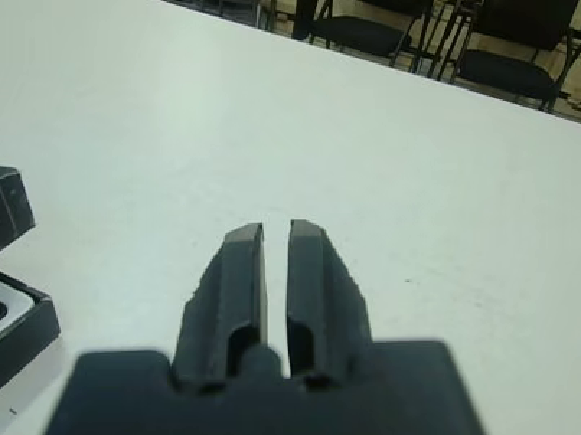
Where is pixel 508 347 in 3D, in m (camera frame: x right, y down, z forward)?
(0.108, 0.065, 0.212)

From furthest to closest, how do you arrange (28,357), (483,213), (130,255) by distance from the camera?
(483,213) > (130,255) > (28,357)

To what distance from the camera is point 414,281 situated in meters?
0.24

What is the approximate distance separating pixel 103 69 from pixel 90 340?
0.32 meters

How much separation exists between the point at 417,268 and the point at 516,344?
63 mm

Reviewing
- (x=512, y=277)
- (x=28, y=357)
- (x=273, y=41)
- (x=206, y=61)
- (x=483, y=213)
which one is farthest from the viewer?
(x=273, y=41)

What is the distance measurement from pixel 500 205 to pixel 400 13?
2.53 meters

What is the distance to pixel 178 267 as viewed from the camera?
0.21 m

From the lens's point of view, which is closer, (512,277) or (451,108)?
(512,277)

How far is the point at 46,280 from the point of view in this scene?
0.19 metres

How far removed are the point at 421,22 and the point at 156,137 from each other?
259.9cm

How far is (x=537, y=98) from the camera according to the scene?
2.13 m

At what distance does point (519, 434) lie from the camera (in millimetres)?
173

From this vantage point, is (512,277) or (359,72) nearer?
(512,277)

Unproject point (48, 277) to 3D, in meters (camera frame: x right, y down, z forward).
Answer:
(-0.113, 0.028, 0.193)

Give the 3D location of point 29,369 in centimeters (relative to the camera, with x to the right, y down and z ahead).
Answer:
(-9.8, 5.7, 15.3)

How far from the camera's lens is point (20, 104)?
0.33 metres

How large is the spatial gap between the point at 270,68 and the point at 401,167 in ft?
0.74

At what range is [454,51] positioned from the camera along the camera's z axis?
2568 mm

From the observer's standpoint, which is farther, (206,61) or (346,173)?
(206,61)

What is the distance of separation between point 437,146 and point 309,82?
16.3cm

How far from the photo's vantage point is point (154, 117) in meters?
0.35

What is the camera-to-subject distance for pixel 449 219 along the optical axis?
0.30m
